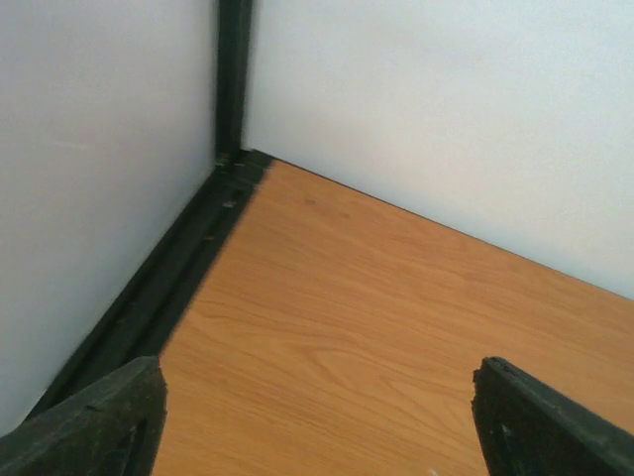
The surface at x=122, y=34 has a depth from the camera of 23.4cm.
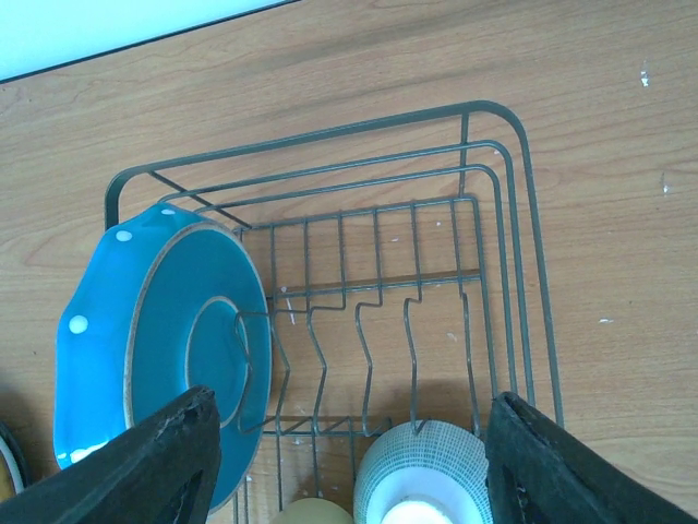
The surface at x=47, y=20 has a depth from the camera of 40.8cm.
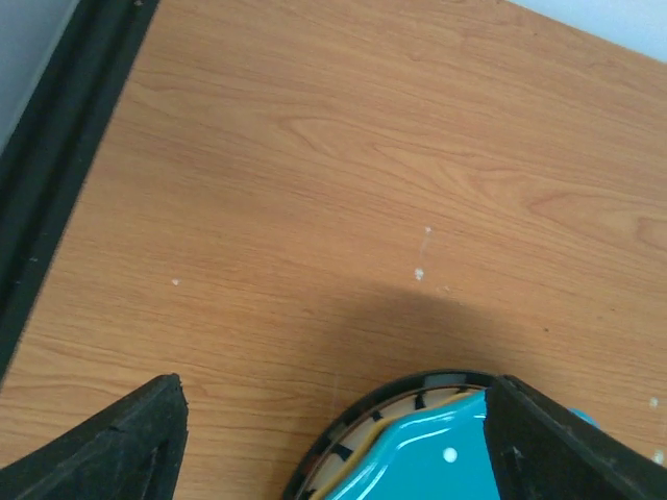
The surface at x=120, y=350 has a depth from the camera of 22.8cm.
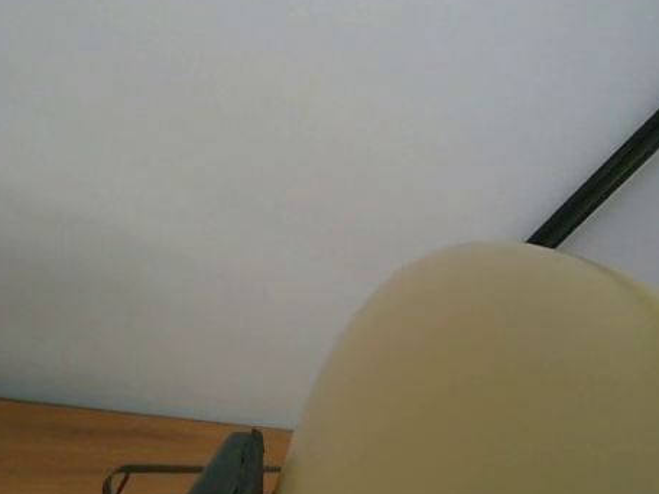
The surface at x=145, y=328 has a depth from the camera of 57.5cm.
